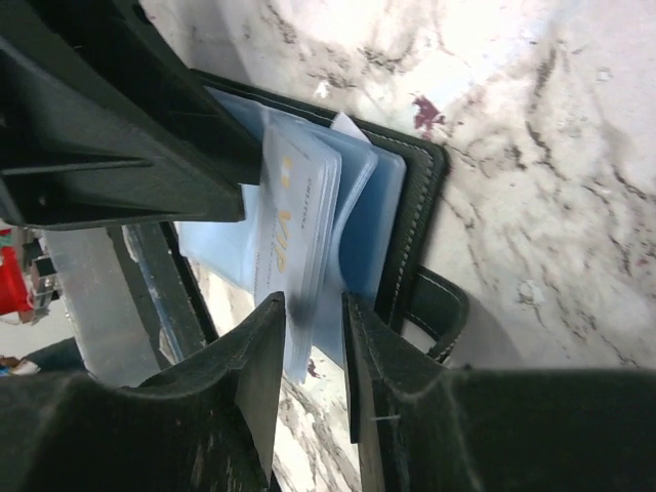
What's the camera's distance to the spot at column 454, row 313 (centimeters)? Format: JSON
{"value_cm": 12.8}
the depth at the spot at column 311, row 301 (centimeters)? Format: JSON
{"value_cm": 15.3}
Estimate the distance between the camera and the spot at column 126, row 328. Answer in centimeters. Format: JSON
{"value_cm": 44.8}
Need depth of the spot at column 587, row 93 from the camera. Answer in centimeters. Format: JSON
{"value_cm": 9.2}
